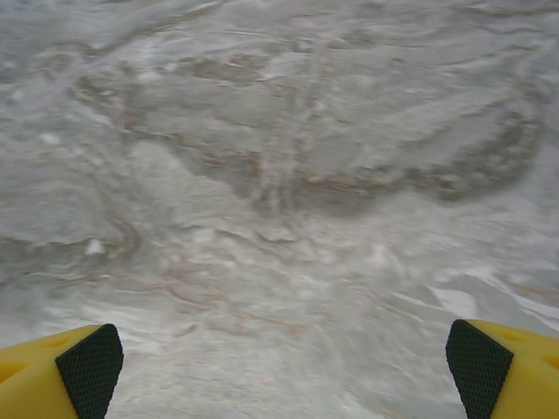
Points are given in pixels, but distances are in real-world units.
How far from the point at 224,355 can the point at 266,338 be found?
0.142 ft

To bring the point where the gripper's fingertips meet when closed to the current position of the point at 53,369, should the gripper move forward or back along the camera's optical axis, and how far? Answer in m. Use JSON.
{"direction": "back", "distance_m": 0.025}

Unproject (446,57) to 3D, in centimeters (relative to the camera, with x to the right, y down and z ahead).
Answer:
(16.3, -15.0, 33.1)

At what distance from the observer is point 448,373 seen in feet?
0.846

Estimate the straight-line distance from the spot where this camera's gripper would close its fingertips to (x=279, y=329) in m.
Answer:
0.219

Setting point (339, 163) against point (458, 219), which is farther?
point (339, 163)

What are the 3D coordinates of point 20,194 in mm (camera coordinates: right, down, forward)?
(-331, -20, 430)

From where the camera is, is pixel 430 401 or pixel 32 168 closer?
pixel 430 401

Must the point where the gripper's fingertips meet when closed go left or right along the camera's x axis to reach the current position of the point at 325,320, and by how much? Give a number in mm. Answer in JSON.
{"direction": "right", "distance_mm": 37}

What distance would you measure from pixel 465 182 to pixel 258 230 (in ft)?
0.628

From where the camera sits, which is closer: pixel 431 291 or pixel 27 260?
pixel 431 291

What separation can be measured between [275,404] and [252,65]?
0.347 m

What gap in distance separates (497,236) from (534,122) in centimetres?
10.8

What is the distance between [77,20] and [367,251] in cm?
53.1

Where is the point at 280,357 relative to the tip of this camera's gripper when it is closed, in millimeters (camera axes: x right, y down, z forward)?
(-1, 92, 200)

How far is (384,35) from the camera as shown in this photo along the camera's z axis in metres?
0.356

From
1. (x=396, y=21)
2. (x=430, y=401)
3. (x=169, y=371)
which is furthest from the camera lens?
(x=396, y=21)

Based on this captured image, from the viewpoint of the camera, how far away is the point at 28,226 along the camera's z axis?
41.1cm

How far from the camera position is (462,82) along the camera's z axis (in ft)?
1.049

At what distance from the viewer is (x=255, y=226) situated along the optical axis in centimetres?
33.4

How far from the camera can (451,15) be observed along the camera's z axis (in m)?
0.342

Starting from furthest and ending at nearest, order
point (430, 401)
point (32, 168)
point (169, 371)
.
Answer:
1. point (32, 168)
2. point (169, 371)
3. point (430, 401)

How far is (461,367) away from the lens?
88 mm

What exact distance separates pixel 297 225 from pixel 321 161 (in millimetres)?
68

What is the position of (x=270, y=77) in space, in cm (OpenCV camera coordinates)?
(-1.2, -14.8, 37.9)

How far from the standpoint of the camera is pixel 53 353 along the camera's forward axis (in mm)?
73

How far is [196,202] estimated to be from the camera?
1.176ft
